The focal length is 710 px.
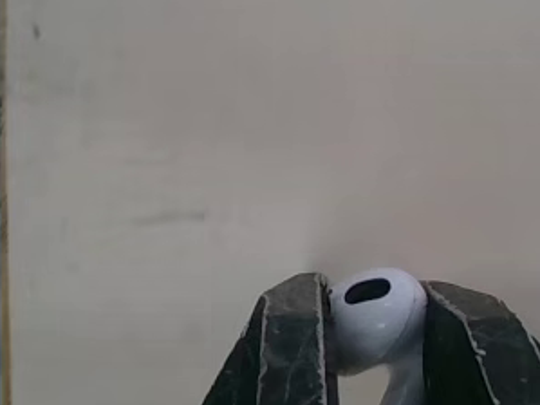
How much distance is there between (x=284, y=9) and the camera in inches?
4.01

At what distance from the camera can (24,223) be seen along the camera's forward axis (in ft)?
0.35

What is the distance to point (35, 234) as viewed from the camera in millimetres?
105

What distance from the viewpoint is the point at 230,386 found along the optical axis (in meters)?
0.07

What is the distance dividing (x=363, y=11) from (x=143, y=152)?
3.7 centimetres

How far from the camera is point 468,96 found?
0.320ft

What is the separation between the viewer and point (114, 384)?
0.334 feet

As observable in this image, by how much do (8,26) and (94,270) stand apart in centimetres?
3.8

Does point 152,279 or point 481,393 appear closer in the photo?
point 481,393

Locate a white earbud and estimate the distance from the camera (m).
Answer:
(378,335), 0.093 m

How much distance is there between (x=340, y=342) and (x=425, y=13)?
4.7 cm

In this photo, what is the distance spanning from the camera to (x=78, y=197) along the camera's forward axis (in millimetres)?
105

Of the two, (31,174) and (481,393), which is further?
(31,174)

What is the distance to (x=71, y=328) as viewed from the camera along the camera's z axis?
0.340 ft

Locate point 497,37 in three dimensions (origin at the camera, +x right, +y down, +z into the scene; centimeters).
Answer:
(3.2, -2.3, 9.8)

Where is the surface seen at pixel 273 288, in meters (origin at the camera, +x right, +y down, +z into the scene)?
(0.001, 0.012, 0.098)

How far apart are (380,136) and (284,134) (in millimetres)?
14
